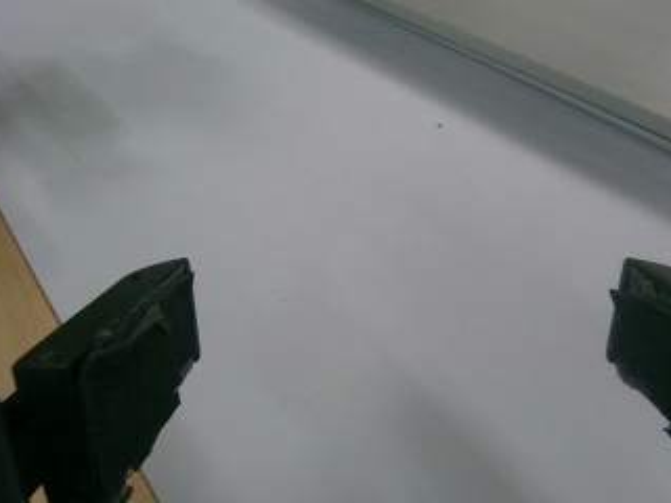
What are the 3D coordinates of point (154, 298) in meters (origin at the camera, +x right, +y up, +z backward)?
(-0.030, -0.008, -0.077)

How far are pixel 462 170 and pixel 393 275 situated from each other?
71 millimetres

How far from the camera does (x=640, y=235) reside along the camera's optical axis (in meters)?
0.188

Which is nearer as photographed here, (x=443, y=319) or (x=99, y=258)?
(x=443, y=319)

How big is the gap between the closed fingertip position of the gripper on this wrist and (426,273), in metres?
0.081

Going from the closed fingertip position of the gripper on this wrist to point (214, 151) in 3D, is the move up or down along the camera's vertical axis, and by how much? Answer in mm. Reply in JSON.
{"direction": "up", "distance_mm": 60}

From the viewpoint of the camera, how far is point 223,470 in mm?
154

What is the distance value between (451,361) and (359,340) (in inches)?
1.39

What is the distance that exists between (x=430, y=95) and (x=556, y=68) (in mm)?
68

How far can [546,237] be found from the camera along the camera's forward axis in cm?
19.3

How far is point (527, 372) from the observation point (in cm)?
16.0

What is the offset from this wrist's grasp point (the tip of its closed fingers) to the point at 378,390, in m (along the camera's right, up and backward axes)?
(0.000, -0.044, -0.051)

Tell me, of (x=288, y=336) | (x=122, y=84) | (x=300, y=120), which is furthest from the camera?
(x=122, y=84)

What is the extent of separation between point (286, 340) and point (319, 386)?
0.077ft

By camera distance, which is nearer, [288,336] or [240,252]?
[288,336]

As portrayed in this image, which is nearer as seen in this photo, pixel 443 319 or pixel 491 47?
pixel 443 319

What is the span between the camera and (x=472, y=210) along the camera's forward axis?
207mm

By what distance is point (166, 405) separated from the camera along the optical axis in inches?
3.11

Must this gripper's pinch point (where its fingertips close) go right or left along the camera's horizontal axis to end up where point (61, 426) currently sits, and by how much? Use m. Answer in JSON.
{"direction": "left", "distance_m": 0.051}

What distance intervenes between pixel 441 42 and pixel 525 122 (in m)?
0.088

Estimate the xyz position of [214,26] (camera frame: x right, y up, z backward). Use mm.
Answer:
(-86, 162, -331)

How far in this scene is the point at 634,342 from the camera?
0.262 ft

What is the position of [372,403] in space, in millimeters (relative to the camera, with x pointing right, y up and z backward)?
(13, -54, -161)

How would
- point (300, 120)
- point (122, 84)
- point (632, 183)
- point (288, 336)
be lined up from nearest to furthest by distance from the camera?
point (288, 336) → point (632, 183) → point (300, 120) → point (122, 84)

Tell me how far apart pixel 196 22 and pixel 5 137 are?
0.149m

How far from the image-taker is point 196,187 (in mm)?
235

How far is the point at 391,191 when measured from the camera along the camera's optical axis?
21.9 cm
